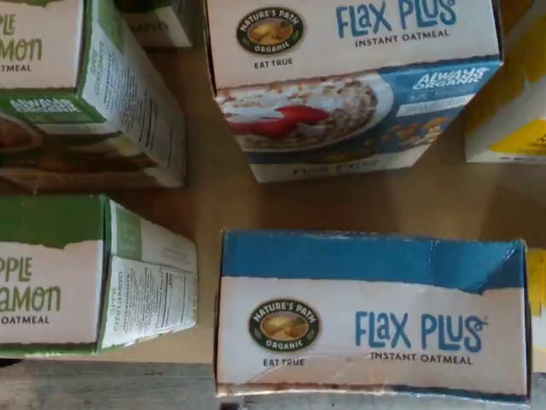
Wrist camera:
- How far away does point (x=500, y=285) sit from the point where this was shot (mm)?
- around 208 mm
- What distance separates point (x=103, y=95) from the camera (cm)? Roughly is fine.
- around 25 cm
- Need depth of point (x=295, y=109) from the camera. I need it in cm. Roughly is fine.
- around 25 cm
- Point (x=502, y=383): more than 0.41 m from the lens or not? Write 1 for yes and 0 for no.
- 0
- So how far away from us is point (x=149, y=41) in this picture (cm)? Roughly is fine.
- around 43 cm
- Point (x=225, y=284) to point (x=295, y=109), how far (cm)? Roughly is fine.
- around 9 cm
